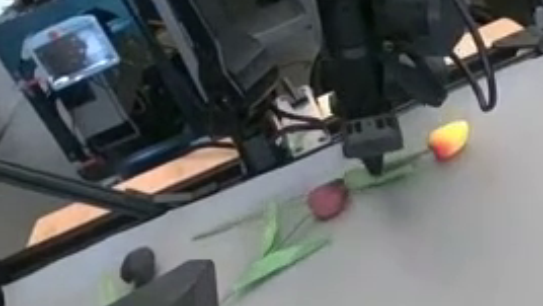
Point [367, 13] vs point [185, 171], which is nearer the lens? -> point [367, 13]
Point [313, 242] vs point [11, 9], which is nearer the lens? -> point [313, 242]
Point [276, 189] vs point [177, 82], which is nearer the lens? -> point [276, 189]
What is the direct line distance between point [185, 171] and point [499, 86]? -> 417 mm
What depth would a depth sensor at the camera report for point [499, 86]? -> 760 mm
